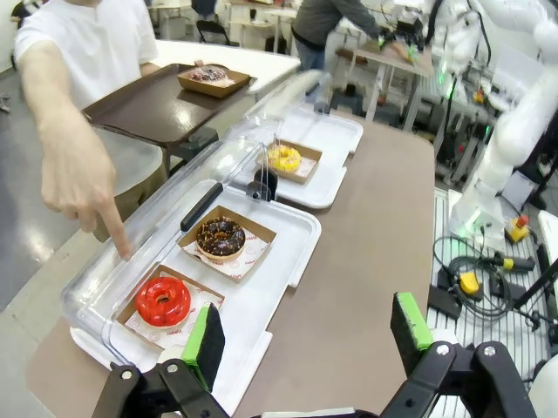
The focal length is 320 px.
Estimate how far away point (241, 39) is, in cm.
352.4
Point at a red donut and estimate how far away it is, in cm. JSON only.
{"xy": [163, 300], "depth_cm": 46.9}
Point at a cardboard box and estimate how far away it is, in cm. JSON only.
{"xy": [235, 269], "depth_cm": 55.6}
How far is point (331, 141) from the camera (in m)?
0.912
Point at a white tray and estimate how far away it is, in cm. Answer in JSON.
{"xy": [250, 302], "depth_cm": 51.8}
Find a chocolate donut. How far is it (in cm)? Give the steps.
Location: (220, 239)
Endpoints: (198, 244), (243, 232)
Size in the image = √((243 - 198)² + (244 - 232)²) = 47 px
Real size ≈ 8.9 cm
Distance = focal length × real size / size in the image = 320 × 8.9 / 47 = 60.6 cm
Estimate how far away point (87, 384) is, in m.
0.381
